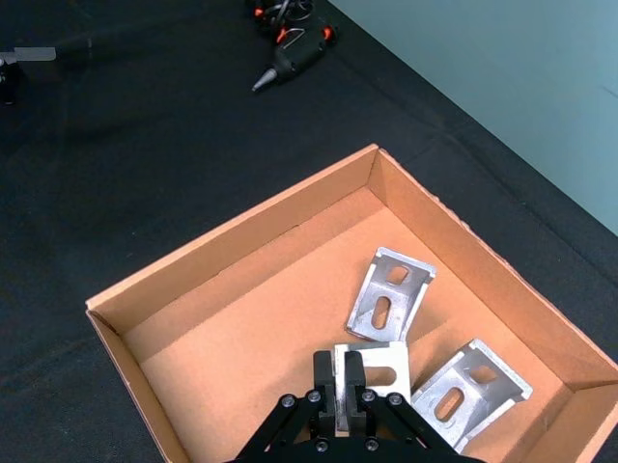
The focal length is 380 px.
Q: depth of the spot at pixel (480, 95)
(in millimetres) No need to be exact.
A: 348
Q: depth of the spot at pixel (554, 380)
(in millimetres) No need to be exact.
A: 230
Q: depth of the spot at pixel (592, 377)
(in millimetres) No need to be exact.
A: 212
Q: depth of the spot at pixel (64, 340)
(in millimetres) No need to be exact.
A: 212
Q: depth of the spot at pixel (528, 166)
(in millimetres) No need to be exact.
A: 319
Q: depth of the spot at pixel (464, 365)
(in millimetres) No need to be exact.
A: 203
